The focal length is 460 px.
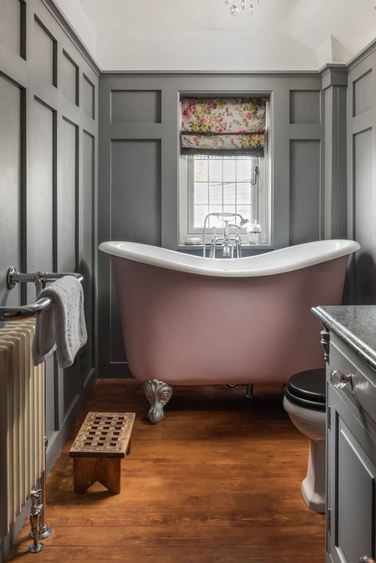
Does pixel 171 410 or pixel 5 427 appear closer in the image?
pixel 5 427

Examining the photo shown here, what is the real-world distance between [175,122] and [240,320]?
1.49m

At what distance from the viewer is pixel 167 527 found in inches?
66.7

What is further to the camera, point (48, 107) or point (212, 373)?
point (212, 373)

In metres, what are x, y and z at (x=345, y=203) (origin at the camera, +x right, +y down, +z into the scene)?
(1.06, -0.52, 3.04)

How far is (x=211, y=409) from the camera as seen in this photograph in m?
2.73

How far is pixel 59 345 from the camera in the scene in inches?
51.8

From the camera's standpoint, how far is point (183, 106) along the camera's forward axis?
3292 mm

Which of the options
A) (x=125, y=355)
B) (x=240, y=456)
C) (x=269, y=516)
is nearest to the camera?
(x=269, y=516)

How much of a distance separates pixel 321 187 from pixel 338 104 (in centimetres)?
55

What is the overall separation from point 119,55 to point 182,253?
1.39 m

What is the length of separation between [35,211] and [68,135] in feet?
2.32

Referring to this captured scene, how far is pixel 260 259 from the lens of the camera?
313cm

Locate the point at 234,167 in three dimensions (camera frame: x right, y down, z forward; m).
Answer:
(0.35, -0.87, 3.48)

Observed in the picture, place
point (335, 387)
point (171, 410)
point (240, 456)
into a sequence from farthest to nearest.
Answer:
point (171, 410), point (240, 456), point (335, 387)

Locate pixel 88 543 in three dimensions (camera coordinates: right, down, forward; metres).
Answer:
(-0.33, 0.88, 1.61)

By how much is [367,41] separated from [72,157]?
5.96 ft

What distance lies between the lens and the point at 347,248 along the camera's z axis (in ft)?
8.15

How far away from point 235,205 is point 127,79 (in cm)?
118

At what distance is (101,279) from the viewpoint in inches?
125

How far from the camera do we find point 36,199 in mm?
1885

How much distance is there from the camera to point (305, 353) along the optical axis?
2544 mm

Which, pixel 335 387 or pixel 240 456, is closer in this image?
pixel 335 387
